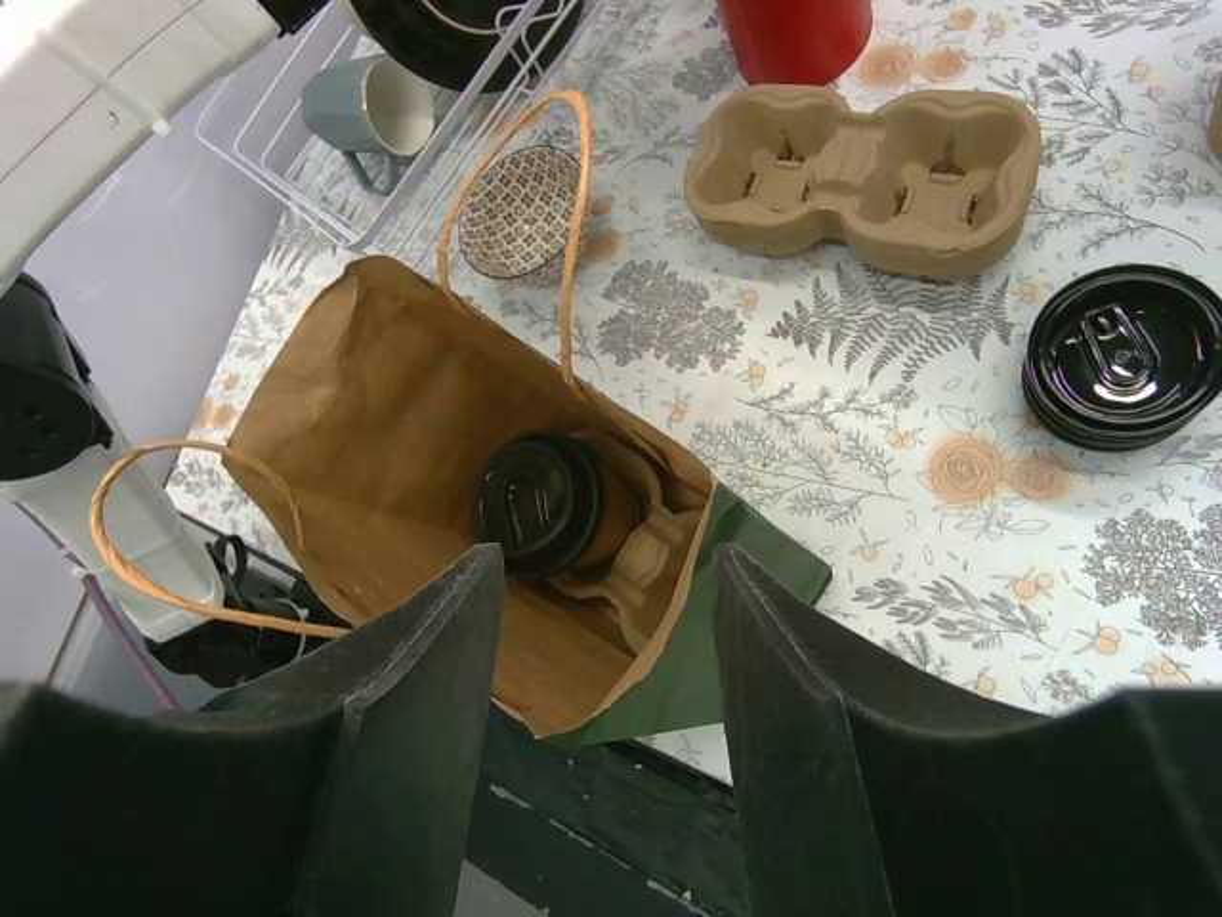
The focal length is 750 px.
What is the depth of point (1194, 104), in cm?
45.9
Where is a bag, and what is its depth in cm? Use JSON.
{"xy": [384, 405], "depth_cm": 39.2}
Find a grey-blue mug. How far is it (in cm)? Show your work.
Location: (367, 106)
Edges: (314, 76), (418, 151)
Apparent span = sqrt((418 - 314)^2 + (151 - 76)^2) = 128 px
Physical span: about 11.2 cm
Distance from the camera = focal length * physical span / apparent span = 750 * 11.2 / 128 = 65.6 cm
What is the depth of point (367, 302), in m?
0.36
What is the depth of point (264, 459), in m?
0.35
